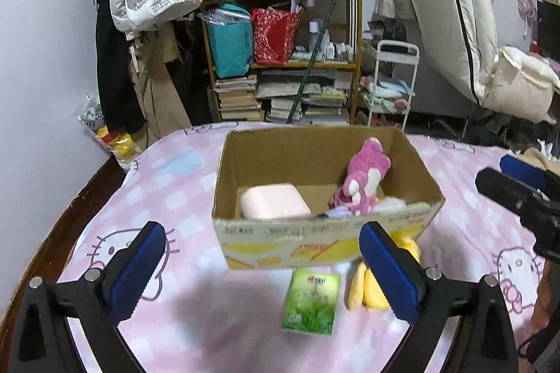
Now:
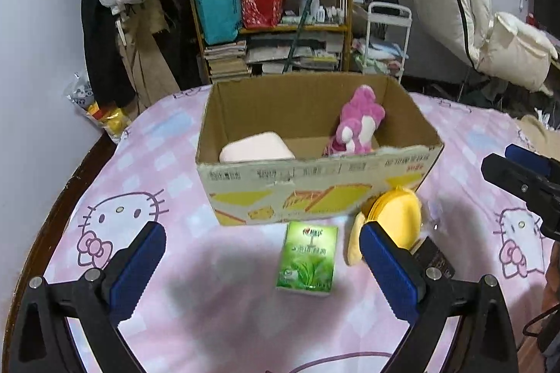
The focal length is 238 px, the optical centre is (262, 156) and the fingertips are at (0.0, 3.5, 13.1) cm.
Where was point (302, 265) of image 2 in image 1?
[306, 311]
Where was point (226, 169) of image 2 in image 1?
[240, 225]
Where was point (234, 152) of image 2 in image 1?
[245, 201]
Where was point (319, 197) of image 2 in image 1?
[325, 248]
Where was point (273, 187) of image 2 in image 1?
[283, 241]
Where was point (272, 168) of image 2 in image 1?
[284, 227]
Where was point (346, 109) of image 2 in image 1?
[354, 162]
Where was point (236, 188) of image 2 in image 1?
[248, 241]
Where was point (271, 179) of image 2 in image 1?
[281, 234]
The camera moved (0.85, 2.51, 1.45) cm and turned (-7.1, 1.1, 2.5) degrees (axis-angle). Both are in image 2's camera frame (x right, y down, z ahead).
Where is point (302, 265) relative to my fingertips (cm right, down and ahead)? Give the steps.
Same point in image 1: (306, 311)
Lens distortion: too large to triangulate
Depth by eye ≈ 20.7 cm
Right of the camera ≈ 3.8 cm
Down from the camera ≈ 10.5 cm
From the fingertips = (right, down, depth) - fingertips = (3.8, 10.5, 20.7) - (0.0, 3.5, 13.1) = (3.8, 7.0, 7.6) cm
Between the fingers? no
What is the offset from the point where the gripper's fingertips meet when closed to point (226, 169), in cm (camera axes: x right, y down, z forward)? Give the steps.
Same point in image 1: (240, 225)
Lens distortion: too large to triangulate
Depth by eye ≈ 18.7 cm
Right of the camera = (x - centre x) * depth / focal length = (226 - 262) * 18.7 / 238 = -2.8 cm
Down from the camera = (y - centre y) * depth / focal length = (169 - 156) * 18.7 / 238 = 1.0 cm
From the fingertips = (right, down, depth) - fingertips = (-2.8, 1.0, 18.7) - (0.0, 3.5, 13.1) = (-2.8, -2.5, 5.6) cm
Between the fingers? no
